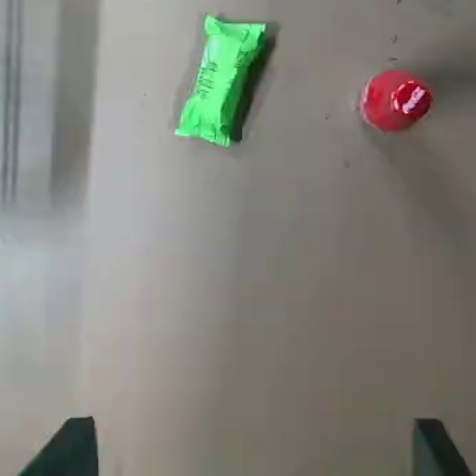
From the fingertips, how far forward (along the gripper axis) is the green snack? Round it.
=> 39 cm
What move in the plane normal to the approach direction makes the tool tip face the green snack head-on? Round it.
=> left 7 cm / up 13 cm
